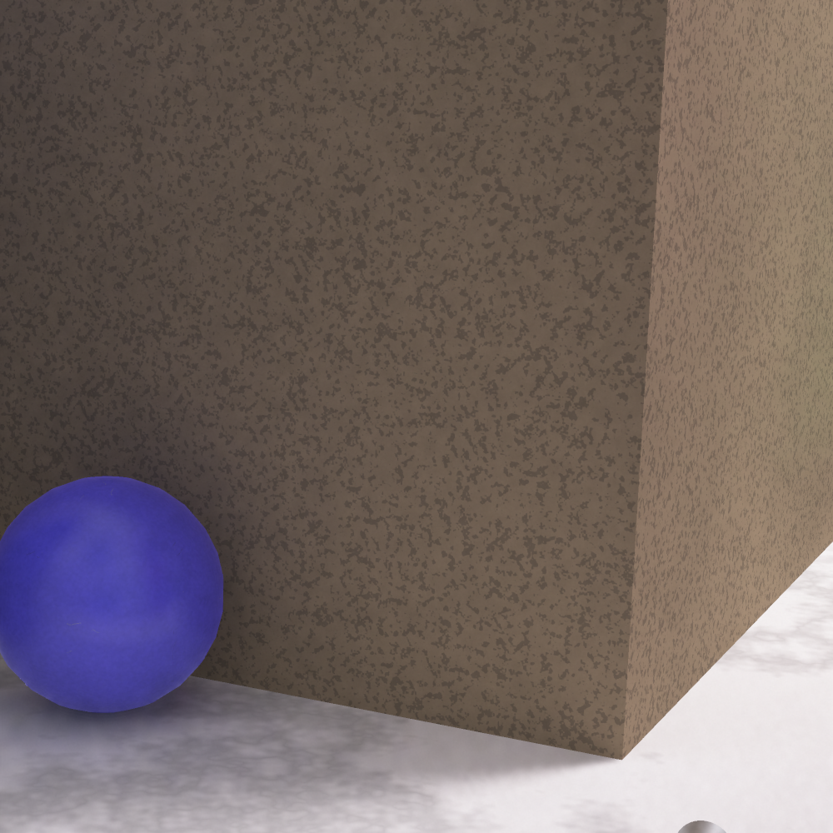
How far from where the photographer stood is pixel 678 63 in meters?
0.29

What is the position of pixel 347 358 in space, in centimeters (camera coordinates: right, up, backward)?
(-1.2, 1.0, -32.0)

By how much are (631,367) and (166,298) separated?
0.303ft

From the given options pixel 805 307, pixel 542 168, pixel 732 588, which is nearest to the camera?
pixel 542 168

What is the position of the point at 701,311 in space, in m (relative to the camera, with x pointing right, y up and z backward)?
(0.052, 0.019, -0.325)

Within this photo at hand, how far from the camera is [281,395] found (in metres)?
0.33

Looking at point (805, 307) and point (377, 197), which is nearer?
point (377, 197)

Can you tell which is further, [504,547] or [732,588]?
[732,588]

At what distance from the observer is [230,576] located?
33.8cm

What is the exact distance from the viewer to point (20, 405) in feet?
1.16

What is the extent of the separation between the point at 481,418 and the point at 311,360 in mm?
35

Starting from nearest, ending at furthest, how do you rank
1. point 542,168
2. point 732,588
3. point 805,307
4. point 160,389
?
point 542,168 → point 160,389 → point 732,588 → point 805,307

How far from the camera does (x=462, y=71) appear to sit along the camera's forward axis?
0.992ft

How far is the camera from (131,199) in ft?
1.10

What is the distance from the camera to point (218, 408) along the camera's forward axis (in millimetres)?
333

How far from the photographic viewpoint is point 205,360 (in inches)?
13.10

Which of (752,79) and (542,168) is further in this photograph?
(752,79)

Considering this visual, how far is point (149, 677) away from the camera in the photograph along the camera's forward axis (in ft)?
1.01

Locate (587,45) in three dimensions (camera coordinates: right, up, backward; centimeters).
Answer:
(2.8, 6.1, -29.2)

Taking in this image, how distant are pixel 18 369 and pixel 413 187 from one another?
0.308 ft

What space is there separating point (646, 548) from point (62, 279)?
125mm

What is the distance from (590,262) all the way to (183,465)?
0.09 m

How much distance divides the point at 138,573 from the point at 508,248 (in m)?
0.09
